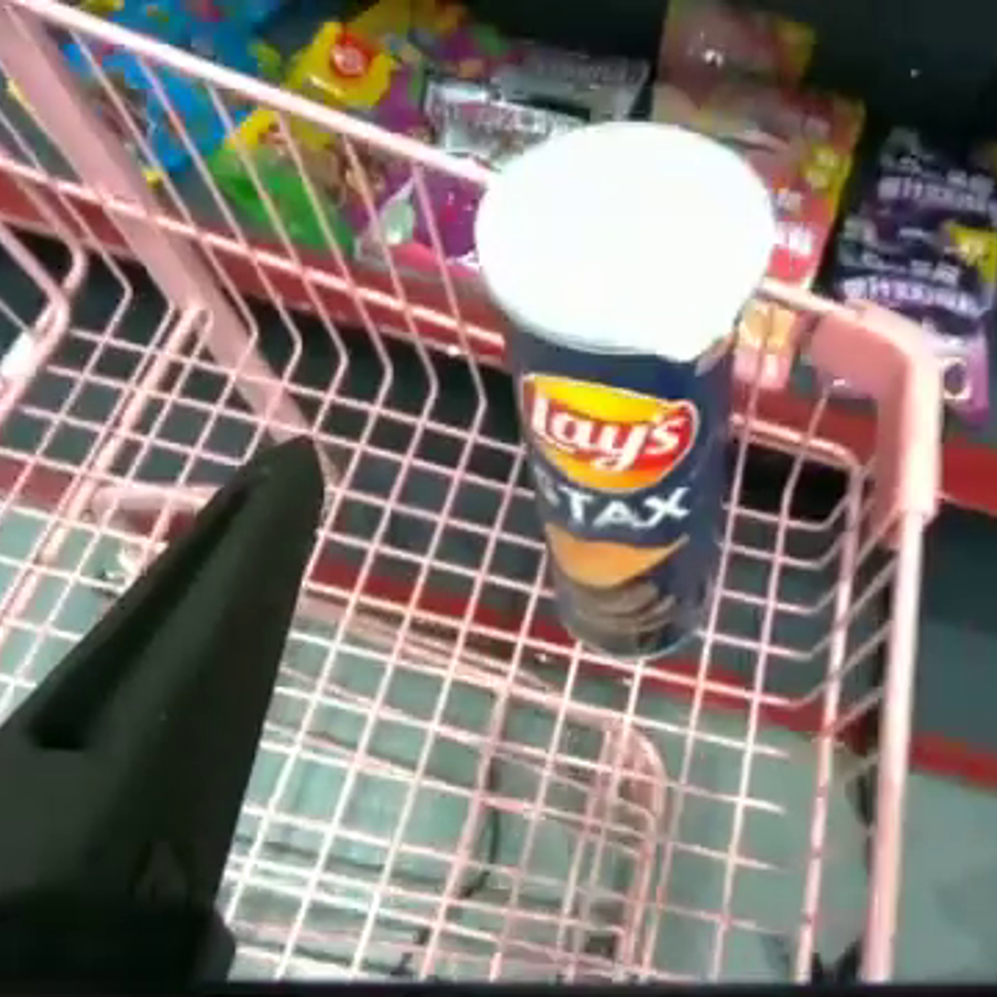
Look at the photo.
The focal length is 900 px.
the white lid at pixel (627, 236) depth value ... 21.3 centimetres
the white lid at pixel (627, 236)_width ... 7.0 centimetres
